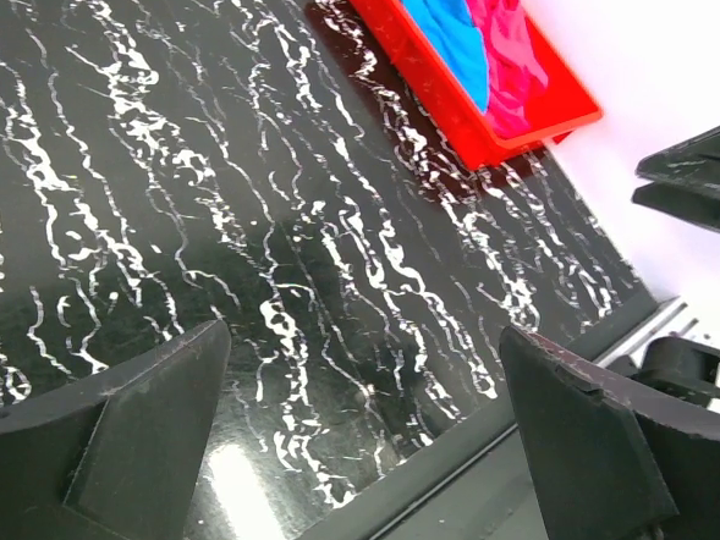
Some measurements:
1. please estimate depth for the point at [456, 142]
~0.685m
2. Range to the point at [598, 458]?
~0.087m
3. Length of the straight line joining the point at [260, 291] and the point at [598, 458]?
~0.419m
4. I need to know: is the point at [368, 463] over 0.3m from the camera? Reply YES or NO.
YES
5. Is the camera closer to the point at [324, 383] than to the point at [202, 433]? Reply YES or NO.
NO
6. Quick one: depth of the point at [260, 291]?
~0.481m
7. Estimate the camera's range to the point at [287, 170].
~0.560m
